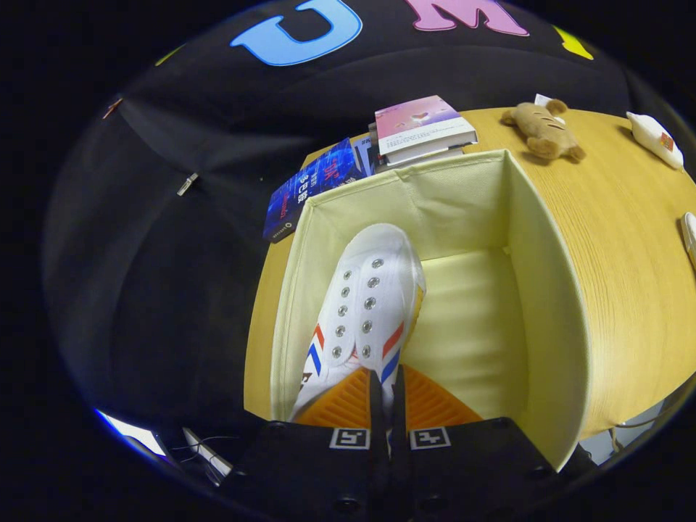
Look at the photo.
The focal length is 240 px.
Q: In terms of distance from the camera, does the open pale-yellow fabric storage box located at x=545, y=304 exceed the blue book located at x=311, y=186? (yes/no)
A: No
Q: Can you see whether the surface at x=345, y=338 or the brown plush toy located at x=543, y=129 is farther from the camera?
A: brown plush toy located at x=543, y=129
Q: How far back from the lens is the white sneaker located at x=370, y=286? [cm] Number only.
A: 16.1
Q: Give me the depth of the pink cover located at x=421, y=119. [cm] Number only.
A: 34.9
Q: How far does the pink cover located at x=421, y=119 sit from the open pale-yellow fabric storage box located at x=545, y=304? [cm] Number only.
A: 40.5
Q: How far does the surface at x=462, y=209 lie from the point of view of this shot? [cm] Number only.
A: 20.9
